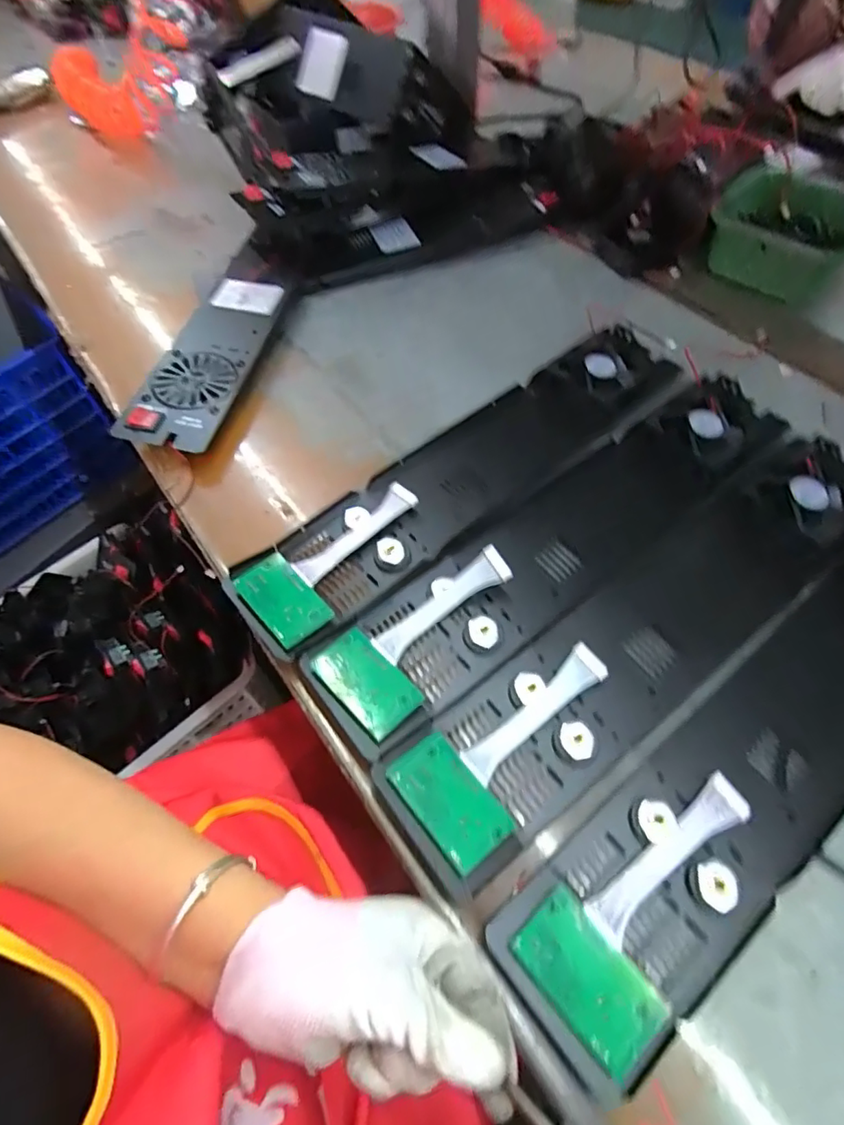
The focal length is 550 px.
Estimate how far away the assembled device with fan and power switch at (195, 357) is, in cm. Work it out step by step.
Edges: (267, 281), (153, 446)
Physical span ≈ 21.9 cm
Span in the image = √((267 - 153)² + (446 - 281)²) = 201 px
Depth = focal length · physical span / span in the image = 550 · 21.9 / 201 = 59.9 cm
